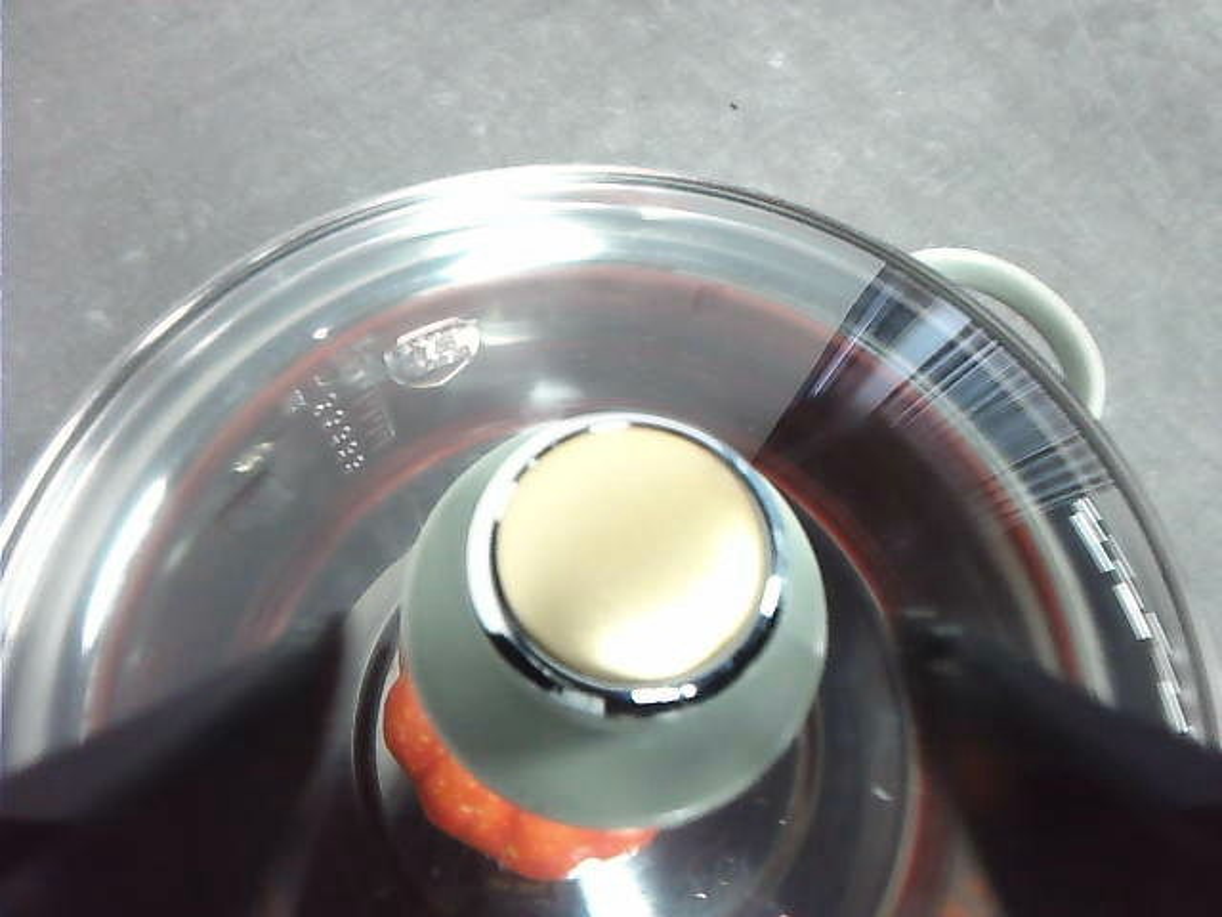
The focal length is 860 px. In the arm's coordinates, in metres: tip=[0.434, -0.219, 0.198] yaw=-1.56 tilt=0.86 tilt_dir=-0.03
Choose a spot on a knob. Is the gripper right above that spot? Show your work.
Knob: at (631, 612)
Going straight down, the gripper lands at: (624, 634)
Offset right in the picture ≈ 0.001 m
Offset up in the picture ≈ -0.001 m
Picture right, in the arm's axes = (cos(yaw), sin(yaw)) = (cos(-1.56), sin(-1.56)) = (0.011, -1.000)
Picture up, in the arm's axes = (-sin(yaw), cos(yaw)) = (1.000, 0.011)
Move = offset right · picture right + offset up · picture up = 0.001 · (0.011, -1.000) + (-0.001) · (1.000, 0.011) = (-0.001, -0.001) m
Goal = tip + move = (0.434, -0.219) + (-0.001, -0.001) = (0.433, -0.220) m
Distance to move = √((-0.001)² + (-0.001)²) = 0.001 m
Lined up (within 0.02 m)? 0.001 < 0.02, so yes
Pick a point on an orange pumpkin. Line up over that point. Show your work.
Orange pumpkin: at (487, 818)
Going straight down, the gripper lands at: (624, 634)
Offset right in the picture ≈ -0.011 m
Offset up in the picture ≈ -0.034 m
Picture right, in the arm's axes = (cos(yaw), sin(yaw)) = (cos(-1.56), sin(-1.56)) = (0.011, -1.000)
Picture up, in the arm's axes = (-sin(yaw), cos(yaw)) = (1.000, 0.011)
Move = offset right · picture right + offset up · picture up = -0.011 · (0.011, -1.000) + (-0.034) · (1.000, 0.011) = (-0.034, 0.011) m
Goal = tip + move = (0.434, -0.219) + (-0.034, 0.011) = (0.400, -0.208) m
Distance to move = √((-0.034)² + 0.011²) = 0.036 m
Lined up already (within 0.02 m)? 0.036 ≥ 0.02, so no
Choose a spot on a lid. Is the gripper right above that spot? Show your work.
Lid: at (289, 421)
Going straight down, the gripper lands at: (624, 634)
Offset right in the picture ≈ -0.075 m
Offset up in the picture ≈ 0.065 m
Picture right, in the arm's axes = (cos(yaw), sin(yaw)) = (cos(-1.56), sin(-1.56)) = (0.011, -1.000)
Picture up, in the arm's axes = (-sin(yaw), cos(yaw)) = (1.000, 0.011)
Move = offset right · picture right + offset up · picture up = -0.075 · (0.011, -1.000) + 0.065 · (1.000, 0.011) = (0.064, 0.076) m
Goal = tip + move = (0.434, -0.219) + (0.064, 0.076) = (0.498, -0.143) m
Distance to move = √(0.064² + 0.076²) = 0.099 m
Lined up (within 0.02 m)? 0.099 ≥ 0.02, so no
